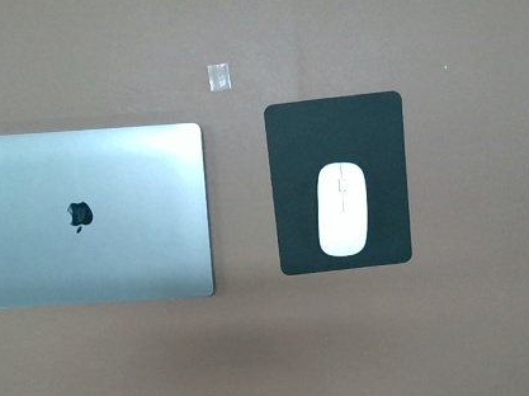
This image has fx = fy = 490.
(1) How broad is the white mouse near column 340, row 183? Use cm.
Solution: I'd put it at 5.8 cm.
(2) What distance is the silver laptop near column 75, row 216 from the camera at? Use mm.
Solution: Close to 592 mm.
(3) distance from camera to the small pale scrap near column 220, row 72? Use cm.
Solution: Close to 57.2 cm.
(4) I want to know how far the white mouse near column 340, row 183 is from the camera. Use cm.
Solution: Maybe 58.8 cm.
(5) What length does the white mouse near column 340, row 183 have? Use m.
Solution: Estimated 0.112 m.
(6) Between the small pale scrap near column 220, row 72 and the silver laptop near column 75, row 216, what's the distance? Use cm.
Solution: It's about 24.3 cm.
